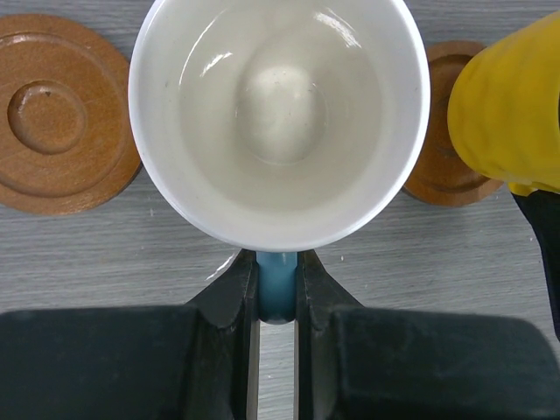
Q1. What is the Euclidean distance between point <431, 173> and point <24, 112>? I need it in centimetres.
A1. about 25.2 centimetres

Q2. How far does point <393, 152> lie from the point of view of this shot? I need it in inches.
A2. about 3.9 inches

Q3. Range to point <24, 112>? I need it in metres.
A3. about 0.192 metres

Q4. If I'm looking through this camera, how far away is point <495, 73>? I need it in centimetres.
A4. about 15.6 centimetres

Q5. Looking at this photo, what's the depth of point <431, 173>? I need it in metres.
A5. about 0.232 metres

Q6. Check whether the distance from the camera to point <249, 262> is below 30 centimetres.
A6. yep

